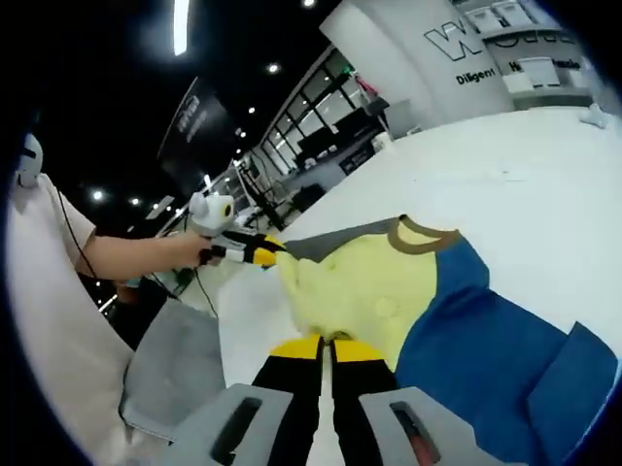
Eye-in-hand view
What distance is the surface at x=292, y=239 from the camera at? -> Measured from the camera, the surface at x=292, y=239 is 67.1 cm away.
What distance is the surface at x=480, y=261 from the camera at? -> Measured from the camera, the surface at x=480, y=261 is 18.4 cm away.
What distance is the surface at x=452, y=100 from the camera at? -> Measured from the camera, the surface at x=452, y=100 is 161.5 cm away.
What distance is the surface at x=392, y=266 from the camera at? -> Measured from the camera, the surface at x=392, y=266 is 28.6 cm away.
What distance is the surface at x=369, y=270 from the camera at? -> Measured from the camera, the surface at x=369, y=270 is 30.7 cm away.
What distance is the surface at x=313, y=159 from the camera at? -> Measured from the camera, the surface at x=313, y=159 is 270.2 cm away.
